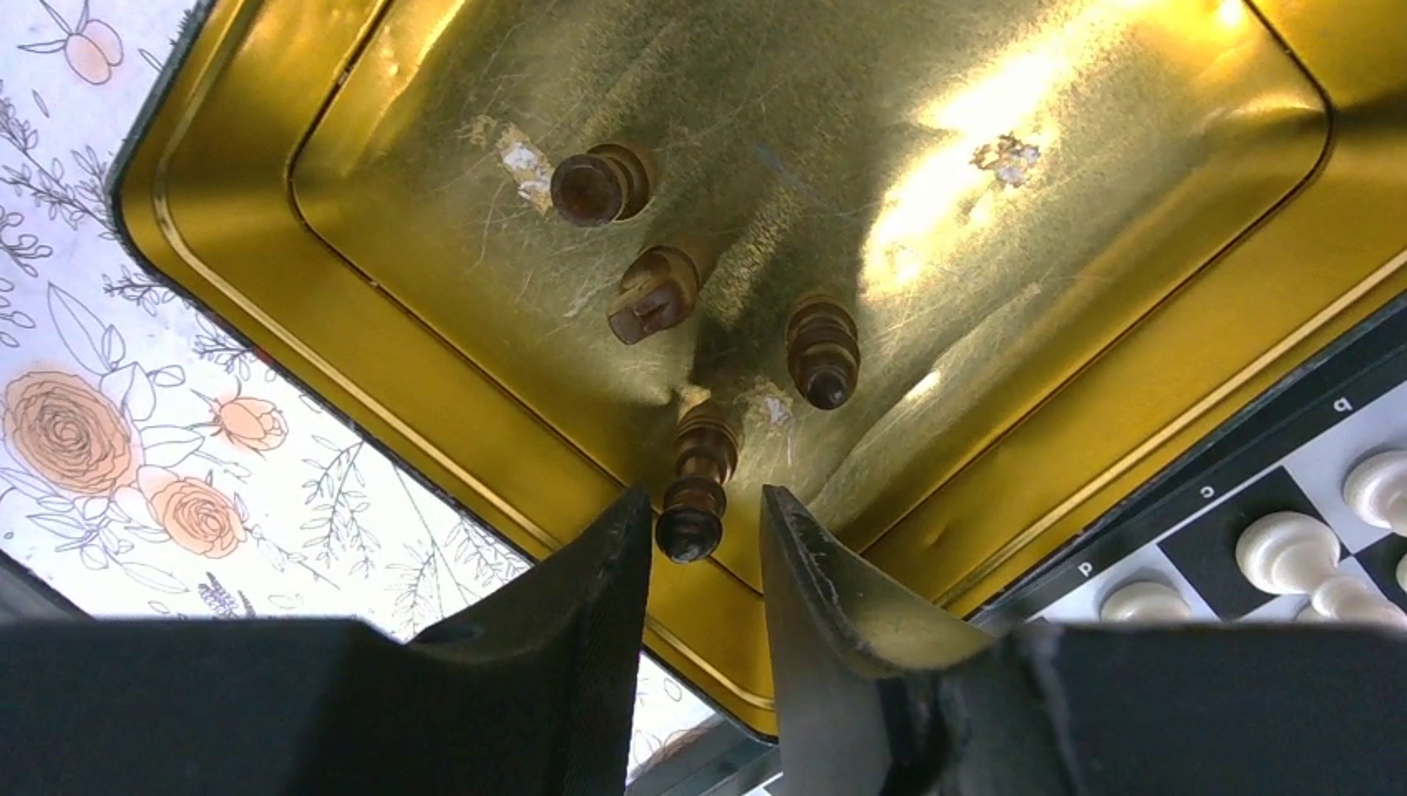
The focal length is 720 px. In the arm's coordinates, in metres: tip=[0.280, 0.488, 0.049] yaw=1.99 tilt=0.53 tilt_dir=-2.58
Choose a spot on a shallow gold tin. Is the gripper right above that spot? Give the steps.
Shallow gold tin: pixel (1082, 183)
Going straight down, the gripper lands at: (706, 494)
Offset right in the image ≈ 0.079 m
Offset up in the image ≈ 0.061 m
Image right, in the arm's axes = (cos(yaw), sin(yaw)) = (cos(1.99), sin(1.99)) = (-0.407, 0.913)
Image up, in the arm's axes = (-sin(yaw), cos(yaw)) = (-0.913, -0.407)
Move = offset right × image right + offset up × image up = 0.079 × (-0.407, 0.913) + 0.061 × (-0.913, -0.407) = (-0.088, 0.047) m
New position = tip + move = (0.280, 0.488) + (-0.088, 0.047) = (0.192, 0.535) m
Distance to move = √((-0.088)² + 0.047²) = 0.100 m
Lined up (within 0.02 m)? 0.100 ≥ 0.02, so no
